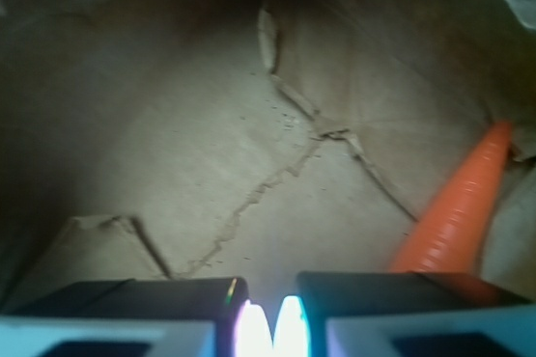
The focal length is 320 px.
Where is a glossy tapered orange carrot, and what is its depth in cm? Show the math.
Position in the image: (460, 205)
Edge pixels: (439, 190), (489, 223)
Size in pixels = sqrt((489 - 439)^2 + (223 - 190)^2) = 60 px
Actual size: about 2.5 cm
Distance = focal length * actual size / size in pixels = 320 * 2.5 / 60 = 13.3 cm
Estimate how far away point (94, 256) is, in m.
0.152
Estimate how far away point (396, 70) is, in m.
0.153
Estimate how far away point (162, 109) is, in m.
0.159
